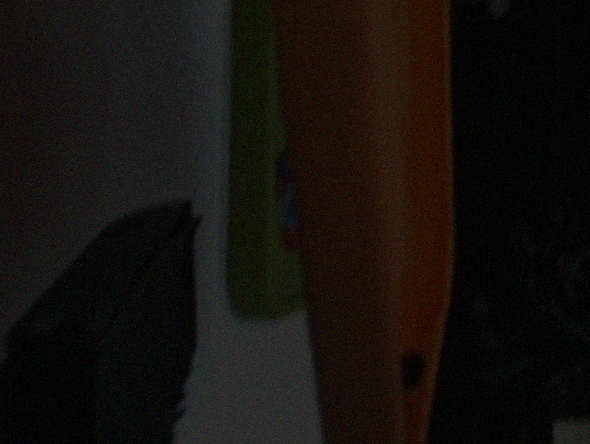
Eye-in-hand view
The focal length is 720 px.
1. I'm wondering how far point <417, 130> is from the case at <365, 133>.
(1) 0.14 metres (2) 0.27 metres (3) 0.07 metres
3
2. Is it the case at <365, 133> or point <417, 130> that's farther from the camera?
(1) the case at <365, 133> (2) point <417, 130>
2
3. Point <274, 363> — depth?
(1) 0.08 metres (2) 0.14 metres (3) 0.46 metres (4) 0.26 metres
4
